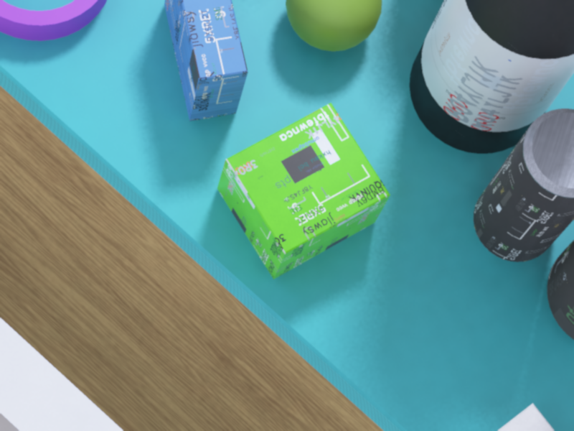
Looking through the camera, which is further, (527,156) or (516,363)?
(516,363)

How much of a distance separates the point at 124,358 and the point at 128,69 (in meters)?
0.896

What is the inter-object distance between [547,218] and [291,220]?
0.148 metres

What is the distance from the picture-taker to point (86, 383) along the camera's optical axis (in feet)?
6.643

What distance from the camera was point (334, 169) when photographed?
44.03 inches

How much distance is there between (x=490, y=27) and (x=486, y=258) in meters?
0.187

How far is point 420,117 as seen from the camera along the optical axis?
1192 millimetres

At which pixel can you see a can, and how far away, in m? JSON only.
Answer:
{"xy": [530, 192], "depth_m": 1.067}

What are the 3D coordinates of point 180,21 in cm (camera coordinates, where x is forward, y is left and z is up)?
(114.1, 6.4, 11.7)

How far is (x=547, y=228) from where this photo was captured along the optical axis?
110.4cm

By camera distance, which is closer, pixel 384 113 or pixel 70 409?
pixel 70 409

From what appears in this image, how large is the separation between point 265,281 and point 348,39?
0.157m

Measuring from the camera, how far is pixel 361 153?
112.4 centimetres

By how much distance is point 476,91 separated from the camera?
3.638 feet

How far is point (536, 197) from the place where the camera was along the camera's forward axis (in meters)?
1.066

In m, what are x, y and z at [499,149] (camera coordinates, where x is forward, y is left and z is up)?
(1.191, -0.133, 0.041)

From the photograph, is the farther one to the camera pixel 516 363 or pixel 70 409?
pixel 516 363

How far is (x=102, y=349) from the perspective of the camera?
203.9 cm
